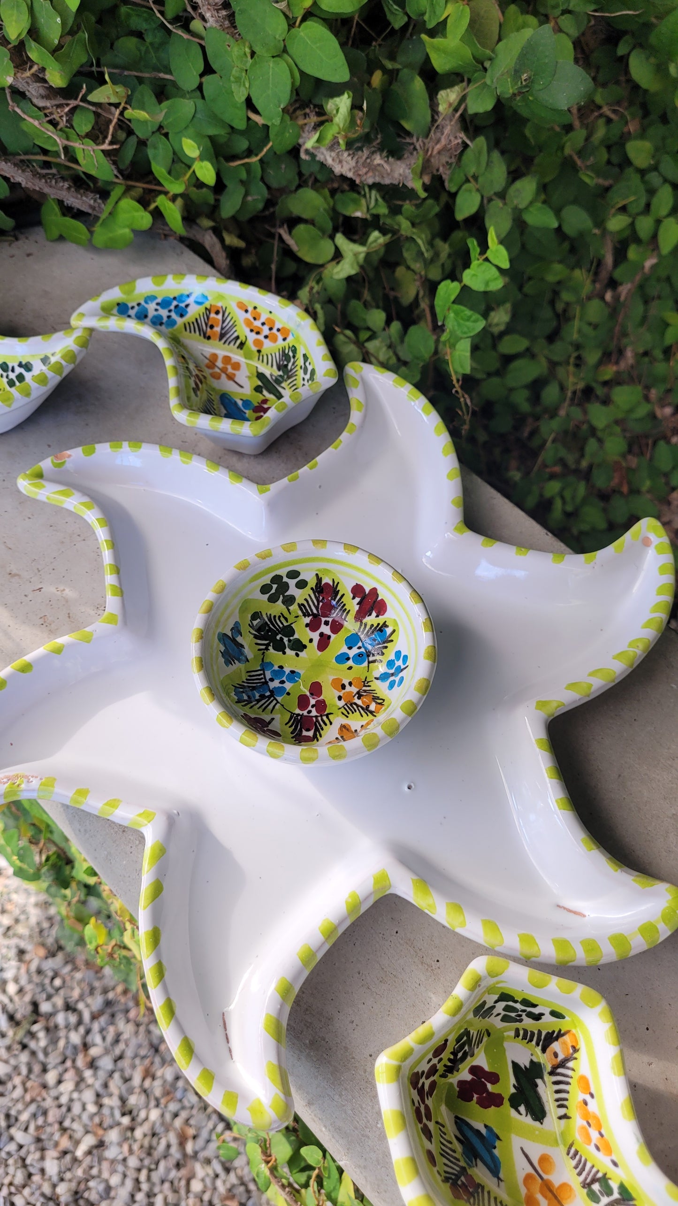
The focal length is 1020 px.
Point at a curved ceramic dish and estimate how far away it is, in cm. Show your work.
Pixel: (223, 352)
Opposite edges: (108, 289), (315, 401)
Span in the image = √((315 − 108)² + (401 − 289)²) = 235 px
Physical span ≈ 12.5 cm
Depth = focal length × physical span ÷ span in the image = 1020 × 12.5 ÷ 235 = 54.3 cm
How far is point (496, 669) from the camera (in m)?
0.434
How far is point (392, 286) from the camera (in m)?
0.630
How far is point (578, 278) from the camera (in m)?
0.708
